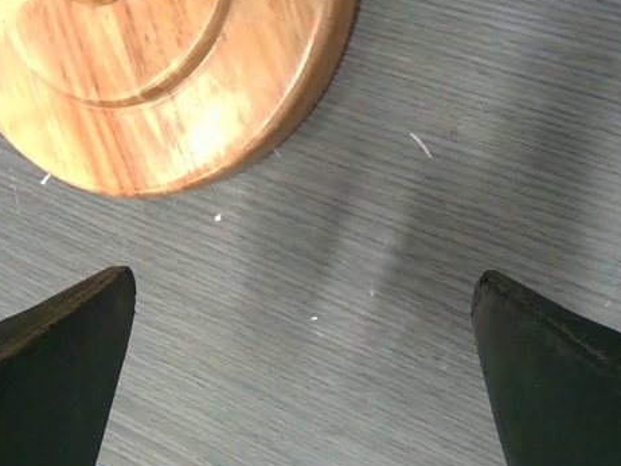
How far should the hand move laterally to line up with the wooden stand at (148, 0), in mm?
Answer:
left by 46
How far from the camera would you say the wooden stand at (148, 0) is, in mm?
Answer:
175
